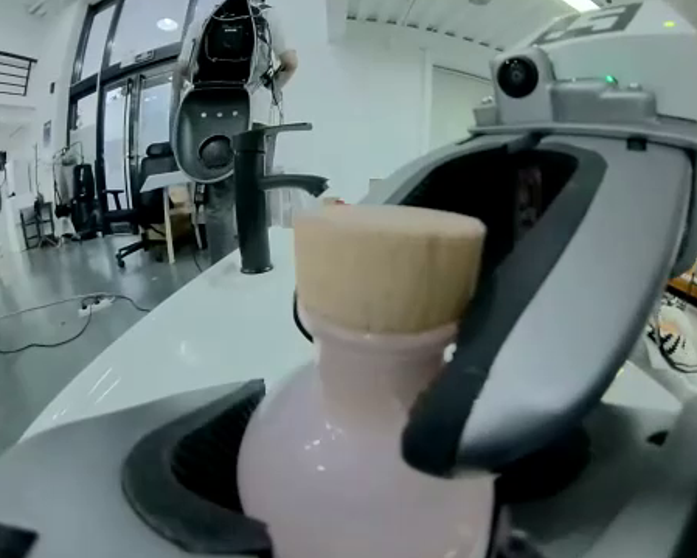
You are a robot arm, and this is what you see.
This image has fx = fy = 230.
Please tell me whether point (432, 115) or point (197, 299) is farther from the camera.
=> Point (432, 115)
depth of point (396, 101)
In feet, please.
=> 7.7 ft
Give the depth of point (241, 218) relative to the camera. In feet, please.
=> 0.9 ft
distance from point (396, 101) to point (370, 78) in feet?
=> 1.4 ft
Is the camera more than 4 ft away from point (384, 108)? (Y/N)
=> Y
